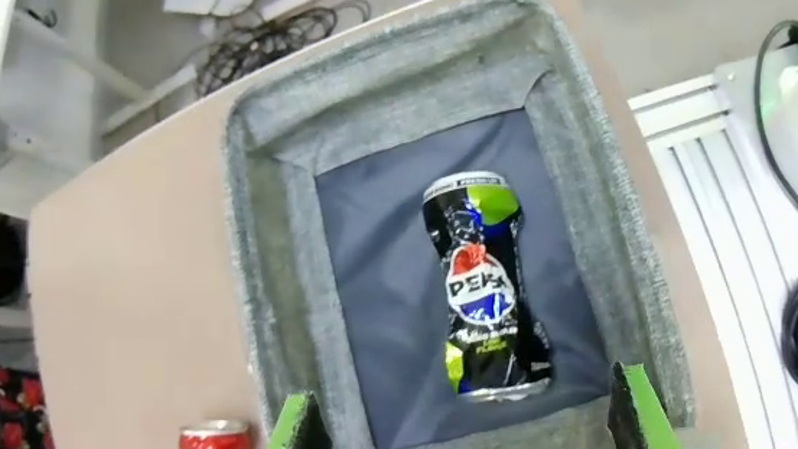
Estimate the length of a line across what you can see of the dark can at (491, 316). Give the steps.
Real span ≈ 12.9 cm
Endpoints: (467, 172), (505, 398)
Span in the image = √((505 - 467)² + (398 - 172)²) = 229 px
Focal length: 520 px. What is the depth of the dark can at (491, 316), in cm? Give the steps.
Depth = focal length × real span / span in the image = 520 × 12.9 / 229 = 29.3 cm
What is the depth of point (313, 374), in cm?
33.8
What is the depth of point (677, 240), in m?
0.321
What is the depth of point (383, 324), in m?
0.346
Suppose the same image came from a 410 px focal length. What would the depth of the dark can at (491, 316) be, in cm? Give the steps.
Depth = focal length × real span / span in the image = 410 × 12.9 / 229 = 23.1 cm
